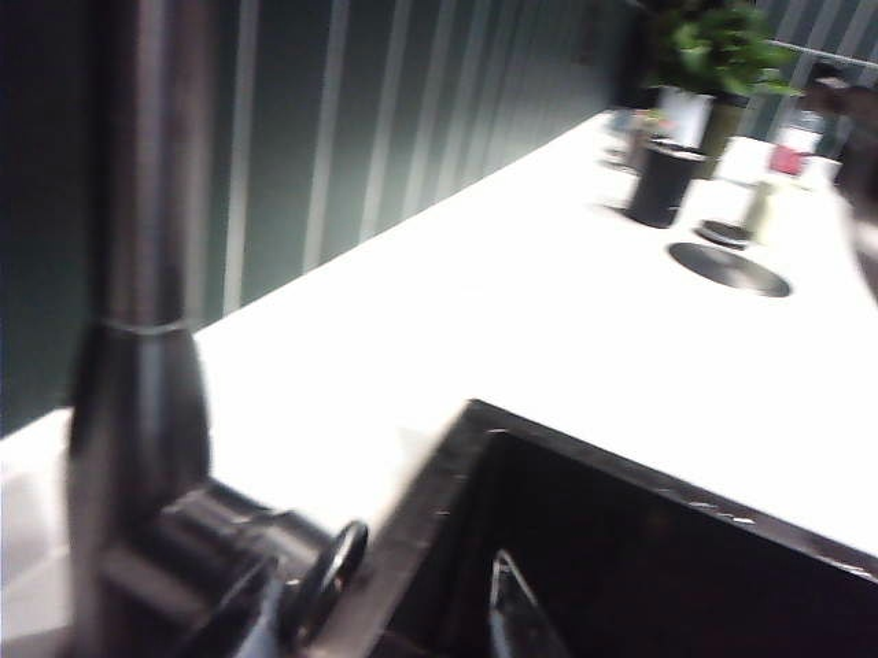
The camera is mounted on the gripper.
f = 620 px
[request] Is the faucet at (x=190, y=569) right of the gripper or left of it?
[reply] Left.
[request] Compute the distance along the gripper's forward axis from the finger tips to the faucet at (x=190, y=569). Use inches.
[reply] 1.9 inches.
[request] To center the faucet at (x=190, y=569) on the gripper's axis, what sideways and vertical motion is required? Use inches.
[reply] Left: 2.3 inches / down: 2.2 inches.
